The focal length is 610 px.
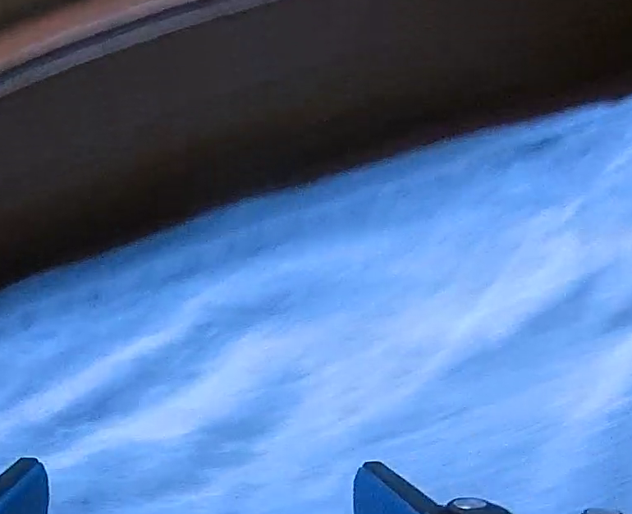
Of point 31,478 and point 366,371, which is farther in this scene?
point 366,371

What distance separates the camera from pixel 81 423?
8.46 inches

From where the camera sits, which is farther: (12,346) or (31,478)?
(12,346)

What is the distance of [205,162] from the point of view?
307 mm

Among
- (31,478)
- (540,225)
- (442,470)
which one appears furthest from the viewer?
(540,225)

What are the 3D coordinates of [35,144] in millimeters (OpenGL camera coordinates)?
(-126, 54, -258)

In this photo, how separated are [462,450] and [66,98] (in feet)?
0.719

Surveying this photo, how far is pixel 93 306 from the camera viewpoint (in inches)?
10.37

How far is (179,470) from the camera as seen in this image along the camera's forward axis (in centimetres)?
19.9

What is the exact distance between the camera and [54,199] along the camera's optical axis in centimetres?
27.6

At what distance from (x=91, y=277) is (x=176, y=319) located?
5.9cm

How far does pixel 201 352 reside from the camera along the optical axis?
0.238 metres

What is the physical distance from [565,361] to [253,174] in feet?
0.598

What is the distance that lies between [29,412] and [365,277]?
0.494 ft

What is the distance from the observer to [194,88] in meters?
0.283

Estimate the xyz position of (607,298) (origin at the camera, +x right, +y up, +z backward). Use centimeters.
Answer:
(12.5, -1.4, -24.0)

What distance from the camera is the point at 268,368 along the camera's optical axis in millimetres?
231

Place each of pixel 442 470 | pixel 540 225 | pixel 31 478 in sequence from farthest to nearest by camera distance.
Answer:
pixel 540 225 → pixel 442 470 → pixel 31 478

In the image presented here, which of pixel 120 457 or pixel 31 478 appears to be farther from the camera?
pixel 120 457

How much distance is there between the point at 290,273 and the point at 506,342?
97 mm

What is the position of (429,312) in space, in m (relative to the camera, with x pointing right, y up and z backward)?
(0.046, -0.021, -0.243)

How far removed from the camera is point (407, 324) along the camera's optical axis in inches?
9.43

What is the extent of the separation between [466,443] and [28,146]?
8.77 inches
